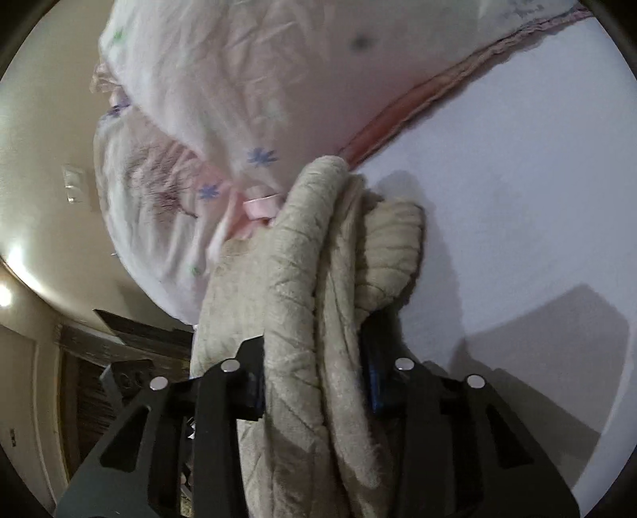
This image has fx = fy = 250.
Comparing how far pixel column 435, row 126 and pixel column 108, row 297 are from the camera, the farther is pixel column 108, row 297.
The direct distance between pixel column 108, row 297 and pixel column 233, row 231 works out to 109.6 cm.
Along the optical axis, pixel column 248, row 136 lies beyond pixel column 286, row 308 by 8.1 cm.
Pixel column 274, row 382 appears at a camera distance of 7.4 cm.
